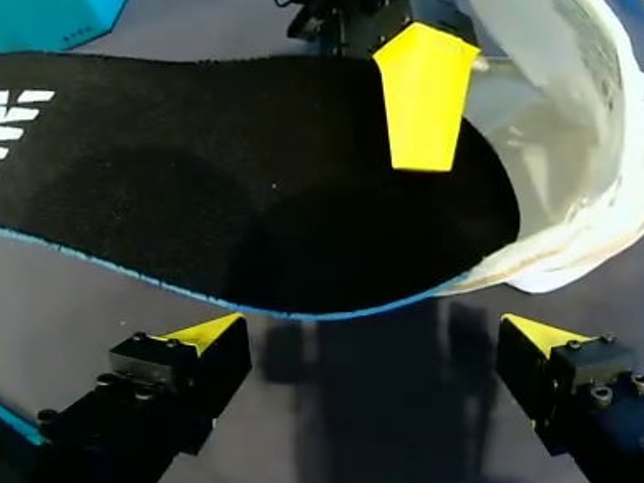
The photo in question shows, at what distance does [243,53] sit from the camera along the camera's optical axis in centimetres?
25.0

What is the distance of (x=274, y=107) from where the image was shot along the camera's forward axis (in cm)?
8.5

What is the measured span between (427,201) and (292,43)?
208mm

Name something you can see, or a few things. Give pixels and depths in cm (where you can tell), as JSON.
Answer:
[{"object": "insole", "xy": [181, 188], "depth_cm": 7.6}, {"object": "shoe", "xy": [586, 130]}]

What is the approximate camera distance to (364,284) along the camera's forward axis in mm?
93

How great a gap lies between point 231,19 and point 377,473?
36.4 centimetres

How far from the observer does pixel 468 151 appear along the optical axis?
0.113 m

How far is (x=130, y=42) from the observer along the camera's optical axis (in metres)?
0.279

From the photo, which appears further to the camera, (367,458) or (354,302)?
(367,458)

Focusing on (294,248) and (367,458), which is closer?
(294,248)

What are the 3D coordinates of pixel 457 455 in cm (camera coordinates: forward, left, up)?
(16.9, -7.2, -13.1)

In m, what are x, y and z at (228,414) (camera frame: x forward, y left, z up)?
(0.194, 0.060, -0.107)

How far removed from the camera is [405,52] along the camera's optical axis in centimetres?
8.1

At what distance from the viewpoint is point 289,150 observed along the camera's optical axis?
8.6 centimetres

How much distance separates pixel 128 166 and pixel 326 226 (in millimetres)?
51

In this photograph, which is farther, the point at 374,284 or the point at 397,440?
the point at 397,440

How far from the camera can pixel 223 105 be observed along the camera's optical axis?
8.1cm
